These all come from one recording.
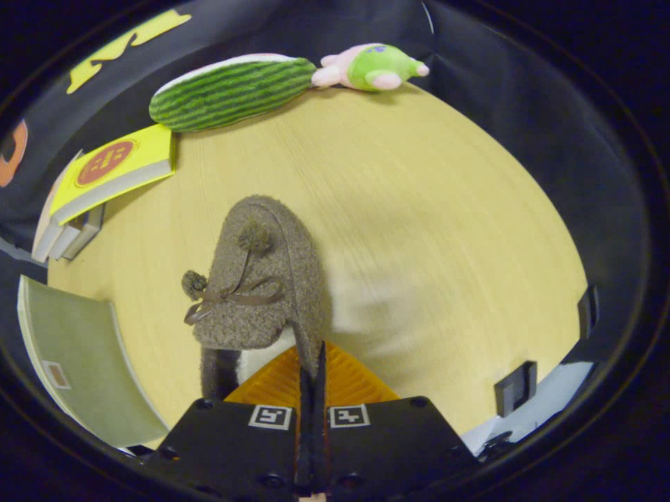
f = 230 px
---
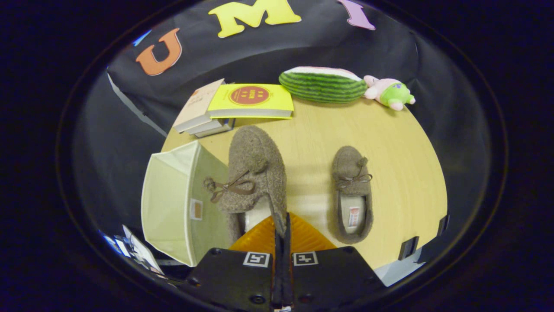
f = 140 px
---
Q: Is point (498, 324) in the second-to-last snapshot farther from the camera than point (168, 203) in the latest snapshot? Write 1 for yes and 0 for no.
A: 0
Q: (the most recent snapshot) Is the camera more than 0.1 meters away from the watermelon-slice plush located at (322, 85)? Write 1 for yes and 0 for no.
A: 1
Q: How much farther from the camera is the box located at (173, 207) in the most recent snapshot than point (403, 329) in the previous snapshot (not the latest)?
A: 0.103 meters
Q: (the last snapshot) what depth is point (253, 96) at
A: 0.417 meters
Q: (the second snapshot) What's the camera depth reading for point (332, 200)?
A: 0.299 meters
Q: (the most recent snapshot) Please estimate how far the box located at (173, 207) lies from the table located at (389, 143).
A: 0.653 meters
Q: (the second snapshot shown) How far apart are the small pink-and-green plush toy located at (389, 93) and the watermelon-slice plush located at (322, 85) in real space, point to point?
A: 0.245 meters
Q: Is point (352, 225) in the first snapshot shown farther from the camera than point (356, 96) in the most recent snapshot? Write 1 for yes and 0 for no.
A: 0
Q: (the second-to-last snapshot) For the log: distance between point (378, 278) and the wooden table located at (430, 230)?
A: 0.078 meters
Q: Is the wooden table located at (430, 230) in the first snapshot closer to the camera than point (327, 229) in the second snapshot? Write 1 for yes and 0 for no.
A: 1
